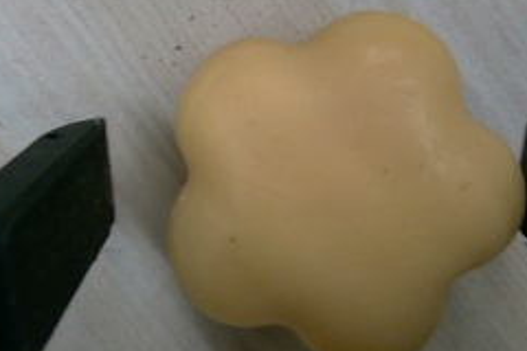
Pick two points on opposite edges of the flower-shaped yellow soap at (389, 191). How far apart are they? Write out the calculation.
Real span ≈ 5.7 cm
Edges: (187, 178), (522, 201)
Apparent span = sqrt((522 - 187)^2 + (201 - 178)^2) = 336 px
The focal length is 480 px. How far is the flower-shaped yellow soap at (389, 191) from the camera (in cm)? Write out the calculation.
Depth = focal length * real span / apparent span = 480 * 5.7 / 336 = 8.1 cm
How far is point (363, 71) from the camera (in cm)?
7.8
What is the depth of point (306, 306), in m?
0.077
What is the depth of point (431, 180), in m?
0.075
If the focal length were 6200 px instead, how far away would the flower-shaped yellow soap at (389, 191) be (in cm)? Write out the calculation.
Depth = focal length * real span / apparent span = 6200 * 5.7 / 336 = 105.2 cm
